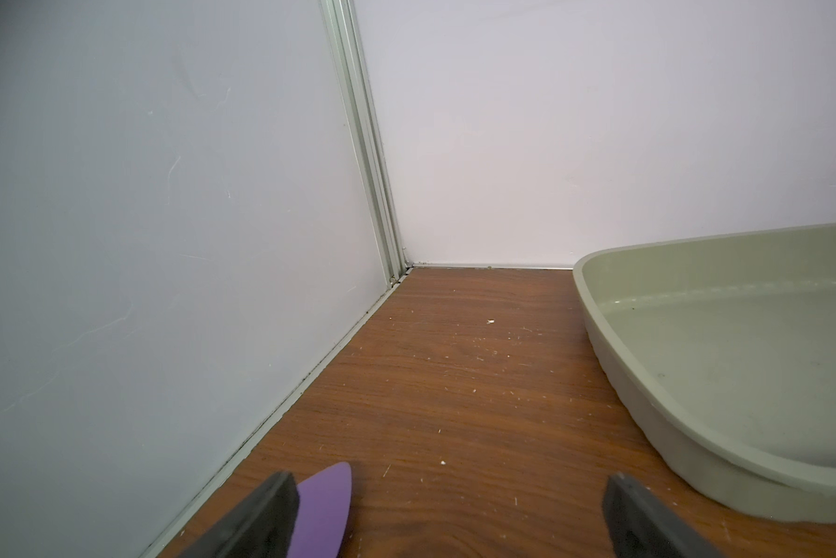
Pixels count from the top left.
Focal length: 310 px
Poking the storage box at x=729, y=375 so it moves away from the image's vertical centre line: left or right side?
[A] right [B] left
B
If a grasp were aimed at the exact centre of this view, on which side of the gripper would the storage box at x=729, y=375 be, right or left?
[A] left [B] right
B
